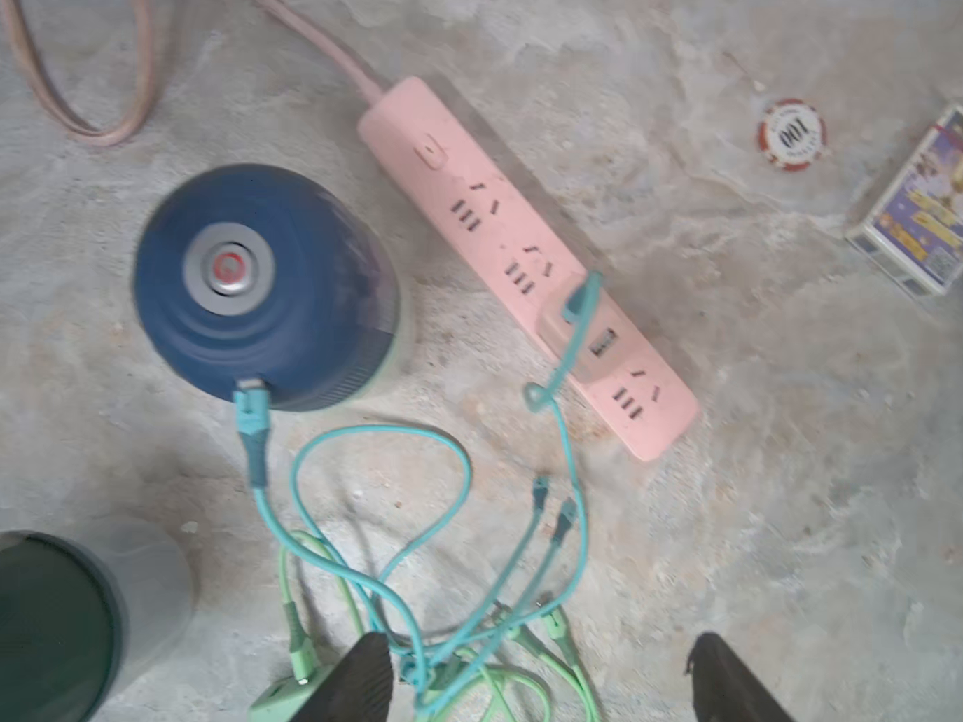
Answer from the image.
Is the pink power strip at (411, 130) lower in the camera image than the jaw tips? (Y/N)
N
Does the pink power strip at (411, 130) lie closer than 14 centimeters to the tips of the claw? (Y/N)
N
